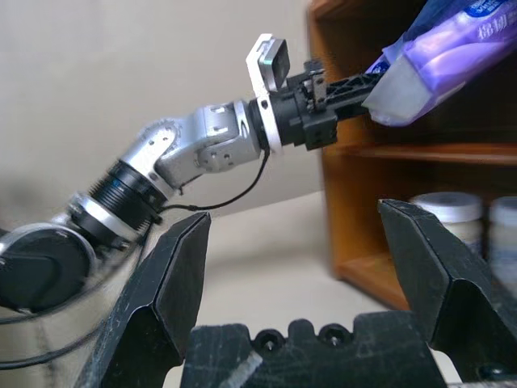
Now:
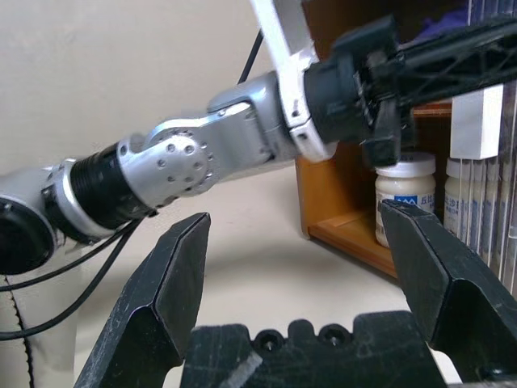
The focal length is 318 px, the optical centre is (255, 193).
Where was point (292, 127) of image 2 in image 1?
moved
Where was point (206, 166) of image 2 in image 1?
moved
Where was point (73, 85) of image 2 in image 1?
[102, 118]
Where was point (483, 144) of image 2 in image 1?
out of view
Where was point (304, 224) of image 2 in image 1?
[334, 263]
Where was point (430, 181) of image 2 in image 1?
[474, 227]
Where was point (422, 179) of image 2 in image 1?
[466, 225]
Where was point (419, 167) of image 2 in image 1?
[461, 212]
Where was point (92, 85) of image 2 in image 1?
[119, 117]
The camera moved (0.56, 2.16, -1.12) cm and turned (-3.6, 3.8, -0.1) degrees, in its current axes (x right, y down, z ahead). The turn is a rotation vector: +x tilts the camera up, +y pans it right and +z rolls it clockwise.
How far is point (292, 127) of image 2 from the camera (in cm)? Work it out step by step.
Match in image 1: it moved, so can't triangulate
Depth by eye ≈ 17.6 cm
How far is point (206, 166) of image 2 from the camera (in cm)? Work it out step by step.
Match in image 1: it moved, so can't triangulate
Depth by eye ≈ 20.1 cm
